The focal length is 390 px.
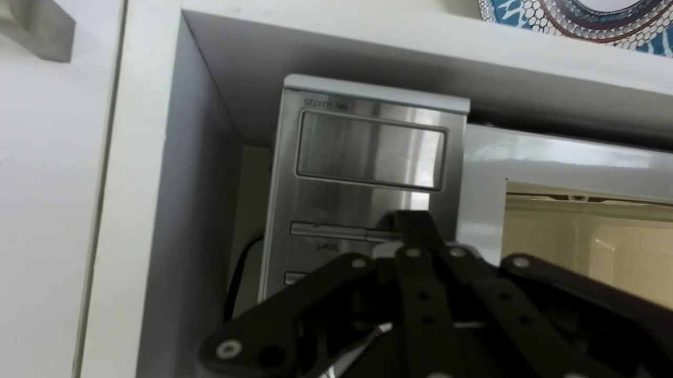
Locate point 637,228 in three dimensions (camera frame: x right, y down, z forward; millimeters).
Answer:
(367, 48, 476)

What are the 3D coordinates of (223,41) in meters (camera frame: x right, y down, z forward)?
(-0.052, -0.067, 0.174)

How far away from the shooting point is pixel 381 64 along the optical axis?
0.595ft

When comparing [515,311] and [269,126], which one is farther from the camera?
[269,126]

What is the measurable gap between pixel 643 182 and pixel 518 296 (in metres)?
0.208

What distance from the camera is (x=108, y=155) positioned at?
146 millimetres

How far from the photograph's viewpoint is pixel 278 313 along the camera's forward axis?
96mm

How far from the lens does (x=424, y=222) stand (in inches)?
5.97

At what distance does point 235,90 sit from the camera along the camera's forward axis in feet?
0.812

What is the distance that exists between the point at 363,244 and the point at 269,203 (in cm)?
4.4

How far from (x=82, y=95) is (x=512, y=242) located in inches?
21.32

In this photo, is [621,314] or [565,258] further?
[565,258]

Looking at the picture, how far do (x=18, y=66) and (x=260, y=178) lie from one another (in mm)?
368

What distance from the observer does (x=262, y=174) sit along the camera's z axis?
1.655 feet

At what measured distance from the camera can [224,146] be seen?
318 mm

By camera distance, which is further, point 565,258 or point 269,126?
point 565,258

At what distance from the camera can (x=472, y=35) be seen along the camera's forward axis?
17.1 centimetres

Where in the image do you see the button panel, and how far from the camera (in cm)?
(363, 204), 16.9 cm
